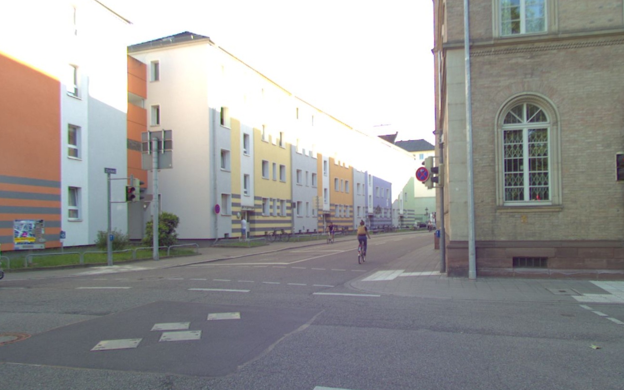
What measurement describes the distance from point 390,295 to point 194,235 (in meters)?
20.8

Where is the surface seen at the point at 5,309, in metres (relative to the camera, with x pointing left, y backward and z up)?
(5.58, -8.76, -2.04)

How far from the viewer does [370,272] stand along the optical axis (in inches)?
613

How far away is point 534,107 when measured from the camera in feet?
41.9

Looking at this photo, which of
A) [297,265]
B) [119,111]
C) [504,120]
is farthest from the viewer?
[119,111]

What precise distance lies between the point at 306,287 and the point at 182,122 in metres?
20.7

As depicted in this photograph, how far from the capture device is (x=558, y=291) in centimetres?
1010

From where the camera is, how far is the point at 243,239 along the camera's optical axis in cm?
3284

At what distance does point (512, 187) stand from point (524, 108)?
2.00 m

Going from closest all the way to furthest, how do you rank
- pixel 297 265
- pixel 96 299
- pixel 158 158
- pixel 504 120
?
pixel 96 299
pixel 504 120
pixel 297 265
pixel 158 158

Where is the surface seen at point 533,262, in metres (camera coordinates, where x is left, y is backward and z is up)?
(-5.65, -11.96, -1.67)

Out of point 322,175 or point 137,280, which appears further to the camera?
point 322,175

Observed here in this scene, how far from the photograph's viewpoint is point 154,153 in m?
20.1

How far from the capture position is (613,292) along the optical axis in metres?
9.78

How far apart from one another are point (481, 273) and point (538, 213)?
6.76 ft

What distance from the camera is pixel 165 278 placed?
45.5 ft

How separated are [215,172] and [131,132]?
546cm

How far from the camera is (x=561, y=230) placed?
11.6 m

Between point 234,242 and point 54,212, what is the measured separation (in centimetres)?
1261

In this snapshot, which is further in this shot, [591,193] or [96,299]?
[591,193]

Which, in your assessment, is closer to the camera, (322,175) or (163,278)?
(163,278)

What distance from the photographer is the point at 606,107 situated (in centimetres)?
1155

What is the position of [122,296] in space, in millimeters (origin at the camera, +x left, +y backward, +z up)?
(4047, -10215, -2104)
